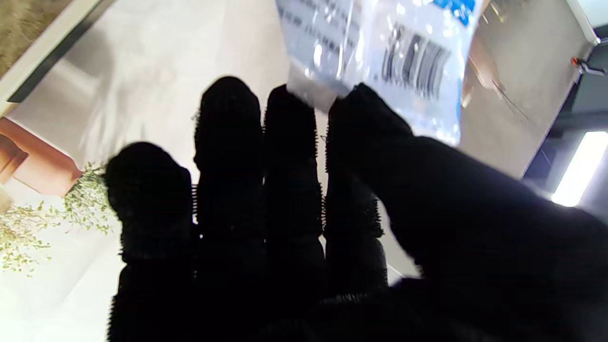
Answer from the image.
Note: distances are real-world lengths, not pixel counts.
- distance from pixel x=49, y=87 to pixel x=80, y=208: 9 inches
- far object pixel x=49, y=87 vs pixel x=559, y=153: pixel x=559, y=153
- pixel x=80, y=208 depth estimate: 19 inches
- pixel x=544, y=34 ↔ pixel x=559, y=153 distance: 65 inches
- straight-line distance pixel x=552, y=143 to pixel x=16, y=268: 117 inches
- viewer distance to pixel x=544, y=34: 30 inches
